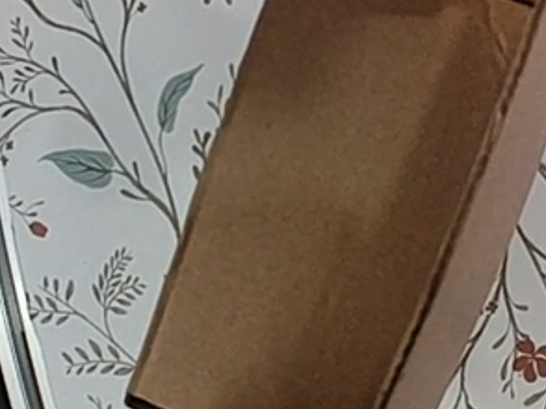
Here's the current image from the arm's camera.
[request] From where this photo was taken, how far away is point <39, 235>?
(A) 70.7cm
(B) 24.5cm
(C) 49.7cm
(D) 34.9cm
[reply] B
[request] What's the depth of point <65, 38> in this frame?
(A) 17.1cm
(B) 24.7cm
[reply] B
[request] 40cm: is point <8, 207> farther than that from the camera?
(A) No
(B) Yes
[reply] A
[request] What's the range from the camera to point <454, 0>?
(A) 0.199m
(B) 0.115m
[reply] B
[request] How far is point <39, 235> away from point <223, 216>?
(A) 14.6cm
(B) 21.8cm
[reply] A
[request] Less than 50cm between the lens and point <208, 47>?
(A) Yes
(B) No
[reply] A
